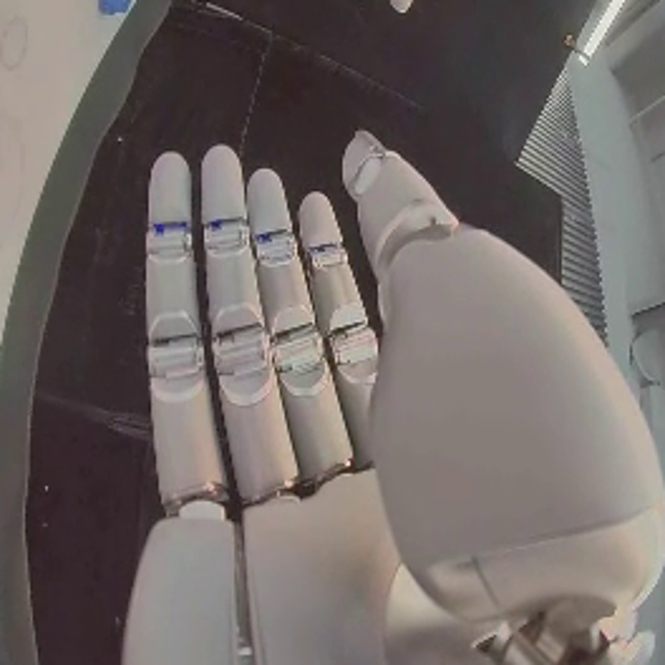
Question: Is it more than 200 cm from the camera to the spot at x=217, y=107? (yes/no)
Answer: No

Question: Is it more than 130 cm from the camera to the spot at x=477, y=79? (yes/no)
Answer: No

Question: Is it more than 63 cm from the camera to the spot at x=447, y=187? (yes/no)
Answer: Yes

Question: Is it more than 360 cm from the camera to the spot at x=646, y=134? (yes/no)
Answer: No

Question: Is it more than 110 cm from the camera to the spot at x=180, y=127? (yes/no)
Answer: No

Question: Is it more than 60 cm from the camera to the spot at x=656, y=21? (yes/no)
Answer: Yes

